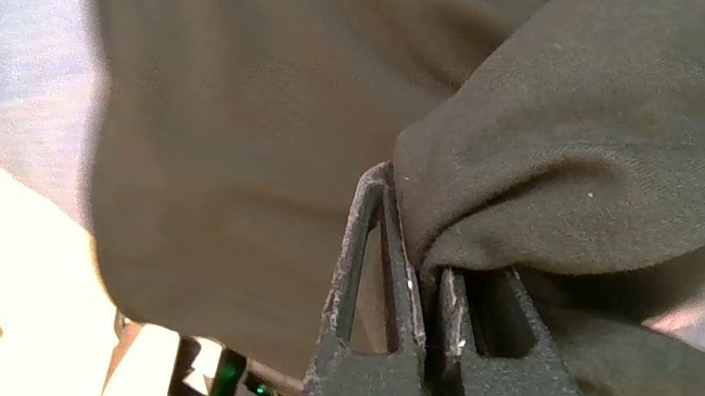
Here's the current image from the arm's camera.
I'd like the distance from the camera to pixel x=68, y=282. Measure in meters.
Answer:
1.273 m
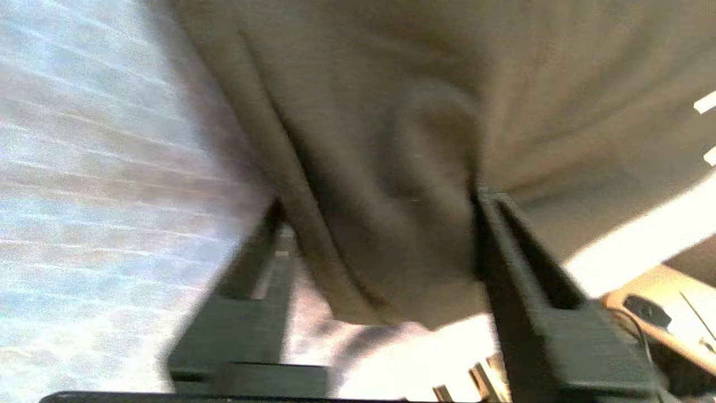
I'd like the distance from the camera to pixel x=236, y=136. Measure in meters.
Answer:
0.092 m
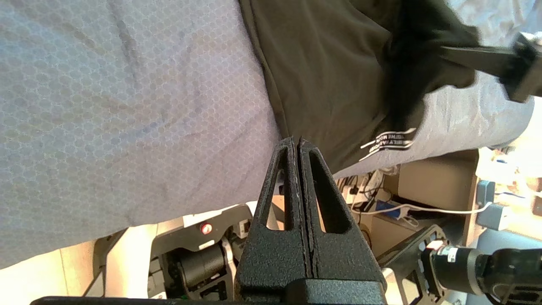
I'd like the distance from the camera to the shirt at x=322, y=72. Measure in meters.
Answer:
0.350 m
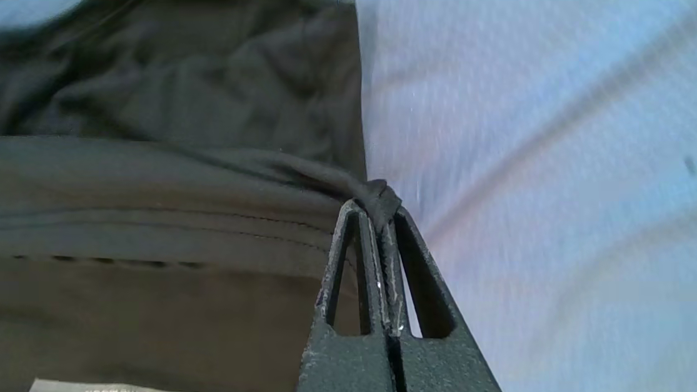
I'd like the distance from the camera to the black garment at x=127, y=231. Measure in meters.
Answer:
0.227 m
